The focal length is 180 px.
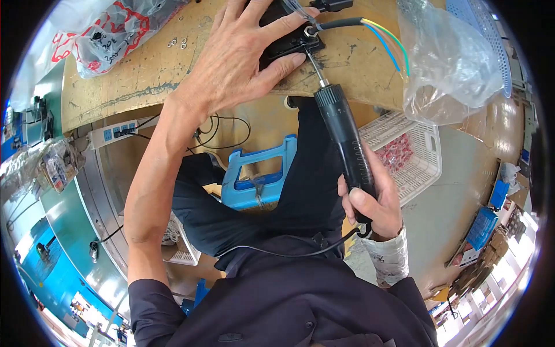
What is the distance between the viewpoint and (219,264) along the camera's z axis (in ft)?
1.37

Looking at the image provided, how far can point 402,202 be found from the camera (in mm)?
823

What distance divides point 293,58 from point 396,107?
0.540 feet

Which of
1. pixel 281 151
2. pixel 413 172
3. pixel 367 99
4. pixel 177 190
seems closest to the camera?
pixel 367 99

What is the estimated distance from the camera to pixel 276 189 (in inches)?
21.16

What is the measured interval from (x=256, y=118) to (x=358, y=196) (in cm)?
85.3

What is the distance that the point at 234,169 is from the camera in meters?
0.75

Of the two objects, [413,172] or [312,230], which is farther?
[413,172]

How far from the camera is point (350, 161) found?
20.3cm

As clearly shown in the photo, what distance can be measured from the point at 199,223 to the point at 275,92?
39.0 centimetres

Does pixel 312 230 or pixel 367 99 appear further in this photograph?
pixel 312 230

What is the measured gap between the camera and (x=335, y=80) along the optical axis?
193 mm

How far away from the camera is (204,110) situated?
0.536 feet

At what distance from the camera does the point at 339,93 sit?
0.579ft

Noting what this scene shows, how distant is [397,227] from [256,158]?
26.21 inches

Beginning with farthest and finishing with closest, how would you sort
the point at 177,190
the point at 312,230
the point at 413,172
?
the point at 413,172 → the point at 177,190 → the point at 312,230

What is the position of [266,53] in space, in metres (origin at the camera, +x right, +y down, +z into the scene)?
(-0.008, -0.133, 0.164)

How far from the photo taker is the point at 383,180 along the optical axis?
0.678ft

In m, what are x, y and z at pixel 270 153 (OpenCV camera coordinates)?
(-0.015, -0.089, 0.805)

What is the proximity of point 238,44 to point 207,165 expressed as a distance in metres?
0.74

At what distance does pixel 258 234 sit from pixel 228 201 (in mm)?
179

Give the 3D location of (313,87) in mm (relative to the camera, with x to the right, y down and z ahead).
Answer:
(48, -106, 197)
